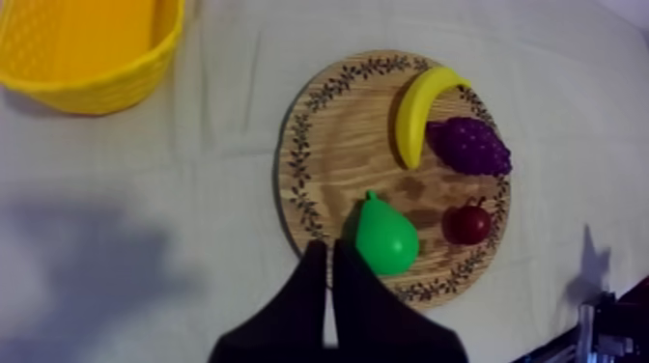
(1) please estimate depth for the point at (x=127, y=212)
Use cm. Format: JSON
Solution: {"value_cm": 36.3}
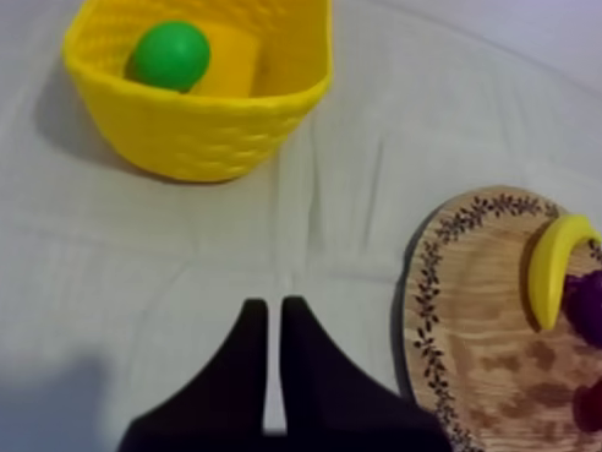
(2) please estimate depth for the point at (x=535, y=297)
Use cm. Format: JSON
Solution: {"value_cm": 40.6}
